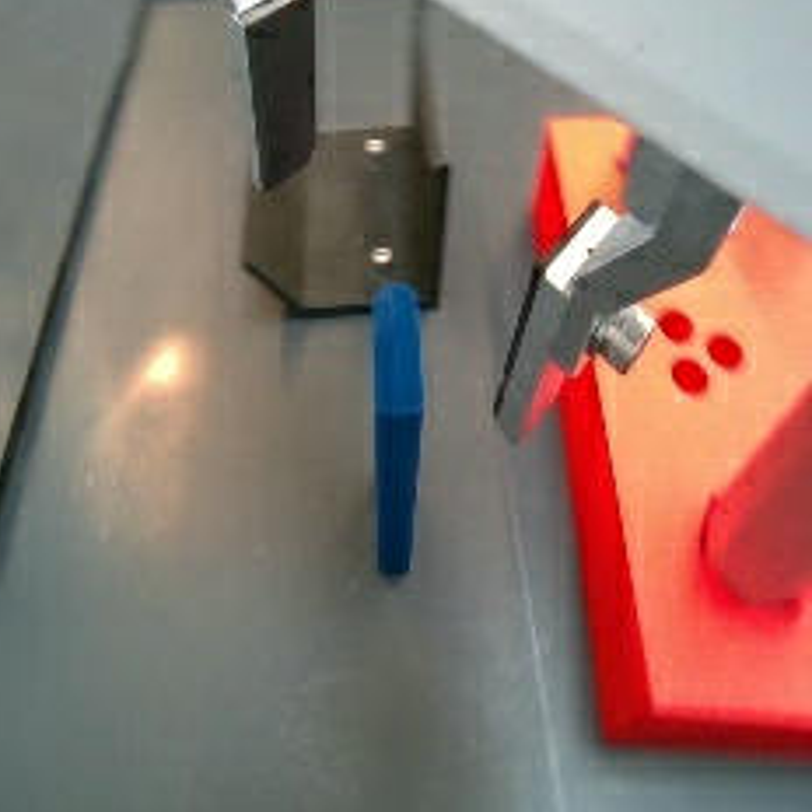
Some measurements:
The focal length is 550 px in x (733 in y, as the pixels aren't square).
[request] how far away is the blue block from the camera in this shot
[reply] approximately 18.1cm
[request] I need the width of the blue block.
[reply] approximately 1.4cm
